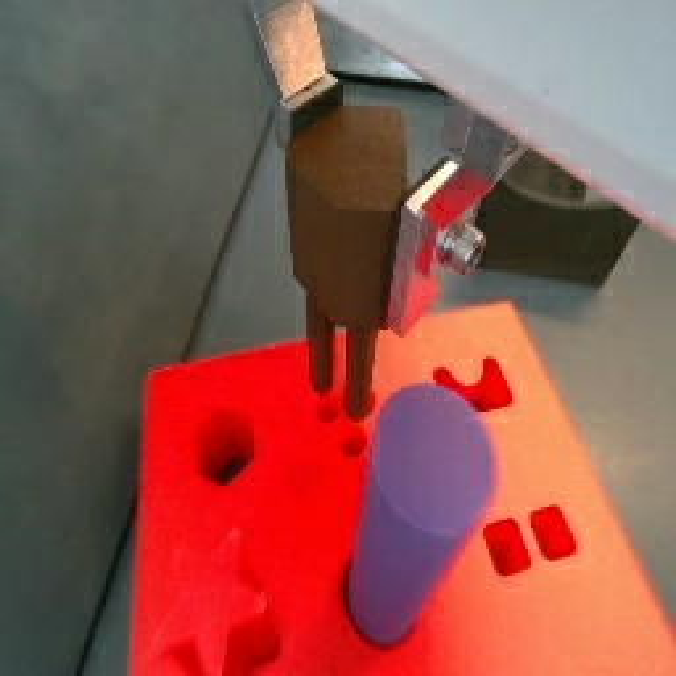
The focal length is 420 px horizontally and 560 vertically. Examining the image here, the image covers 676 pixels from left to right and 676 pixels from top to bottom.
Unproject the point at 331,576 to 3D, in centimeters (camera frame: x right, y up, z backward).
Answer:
(0.1, -8.1, -18.7)

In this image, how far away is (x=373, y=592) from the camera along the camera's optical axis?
0.142m

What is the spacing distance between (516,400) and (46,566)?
257mm

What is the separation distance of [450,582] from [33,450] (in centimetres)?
21.3

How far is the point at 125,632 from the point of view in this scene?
216 millimetres

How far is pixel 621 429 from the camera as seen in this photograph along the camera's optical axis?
287 millimetres

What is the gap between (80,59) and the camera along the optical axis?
0.933 feet

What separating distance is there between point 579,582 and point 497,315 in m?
0.124

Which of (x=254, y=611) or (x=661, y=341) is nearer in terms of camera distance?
(x=254, y=611)

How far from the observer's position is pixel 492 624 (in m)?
0.180

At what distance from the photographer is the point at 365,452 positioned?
0.713 ft

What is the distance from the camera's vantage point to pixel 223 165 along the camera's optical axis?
373mm

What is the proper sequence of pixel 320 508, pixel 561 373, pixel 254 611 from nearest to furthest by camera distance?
pixel 254 611 < pixel 320 508 < pixel 561 373

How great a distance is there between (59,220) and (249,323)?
5.23 inches

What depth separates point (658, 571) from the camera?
0.242m

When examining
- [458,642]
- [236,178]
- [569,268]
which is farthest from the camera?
[236,178]

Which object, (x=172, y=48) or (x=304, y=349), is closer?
(x=304, y=349)

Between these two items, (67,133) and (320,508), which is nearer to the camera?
(320,508)

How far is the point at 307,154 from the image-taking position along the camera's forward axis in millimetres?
127

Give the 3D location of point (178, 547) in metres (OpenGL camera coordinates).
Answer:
(-0.071, -0.072, -0.191)

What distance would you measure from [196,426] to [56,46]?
0.718 ft

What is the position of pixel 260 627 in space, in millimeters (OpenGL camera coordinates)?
(-24, -74, -142)

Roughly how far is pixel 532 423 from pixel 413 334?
77mm
